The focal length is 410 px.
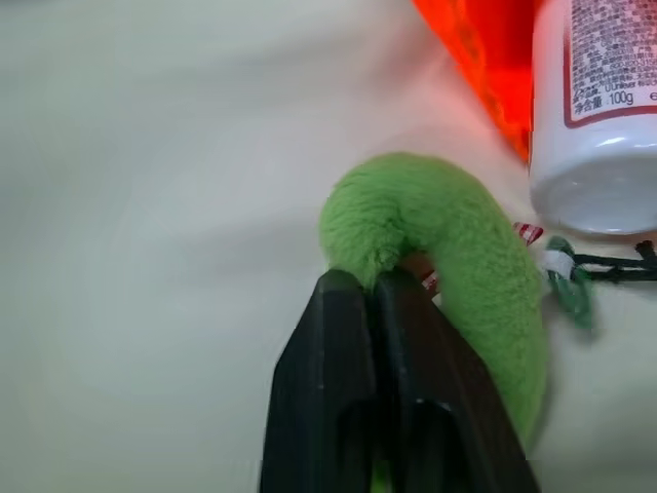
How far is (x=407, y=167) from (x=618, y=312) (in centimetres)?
6.0

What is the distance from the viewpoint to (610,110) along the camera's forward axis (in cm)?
8.9

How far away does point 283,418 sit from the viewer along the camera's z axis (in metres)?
0.06

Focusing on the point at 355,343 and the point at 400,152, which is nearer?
the point at 355,343

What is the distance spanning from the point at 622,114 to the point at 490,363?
0.200 ft

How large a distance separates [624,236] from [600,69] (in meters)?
0.04

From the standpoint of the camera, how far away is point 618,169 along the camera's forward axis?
0.09 meters

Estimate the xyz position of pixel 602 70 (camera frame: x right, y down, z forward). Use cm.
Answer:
(6.5, -4.1, 9.3)

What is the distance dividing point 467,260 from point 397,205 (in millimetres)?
19

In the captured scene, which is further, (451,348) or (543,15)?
(543,15)

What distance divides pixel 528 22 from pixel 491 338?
9.7 cm

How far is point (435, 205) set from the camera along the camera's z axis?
8.7cm

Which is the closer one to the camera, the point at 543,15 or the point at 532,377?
the point at 532,377

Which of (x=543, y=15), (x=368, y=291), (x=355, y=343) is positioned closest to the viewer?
(x=355, y=343)

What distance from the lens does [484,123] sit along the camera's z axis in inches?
4.79

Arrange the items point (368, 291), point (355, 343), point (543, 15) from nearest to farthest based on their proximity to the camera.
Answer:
point (355, 343)
point (368, 291)
point (543, 15)

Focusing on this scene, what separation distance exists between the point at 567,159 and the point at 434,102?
0.159 feet

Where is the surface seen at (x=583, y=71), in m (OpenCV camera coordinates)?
(0.062, -0.042, 0.096)

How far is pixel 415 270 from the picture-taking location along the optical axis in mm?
94

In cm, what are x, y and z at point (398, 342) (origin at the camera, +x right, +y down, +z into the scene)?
(1.2, 1.6, 6.6)

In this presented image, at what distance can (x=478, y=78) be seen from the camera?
0.12 metres

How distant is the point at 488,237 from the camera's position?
85mm

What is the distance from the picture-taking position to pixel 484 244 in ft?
0.28
